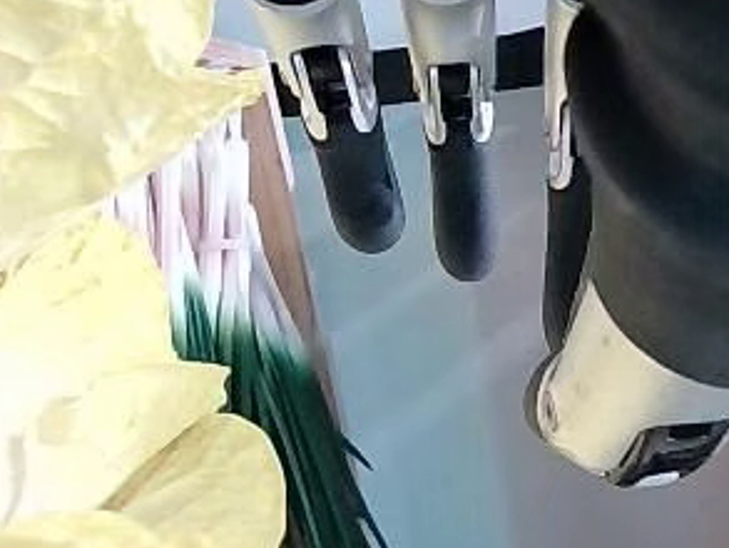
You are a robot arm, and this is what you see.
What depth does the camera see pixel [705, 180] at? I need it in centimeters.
5.9
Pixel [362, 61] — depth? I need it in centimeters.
16.0
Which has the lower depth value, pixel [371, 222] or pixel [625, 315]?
pixel [625, 315]
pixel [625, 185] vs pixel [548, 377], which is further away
pixel [548, 377]
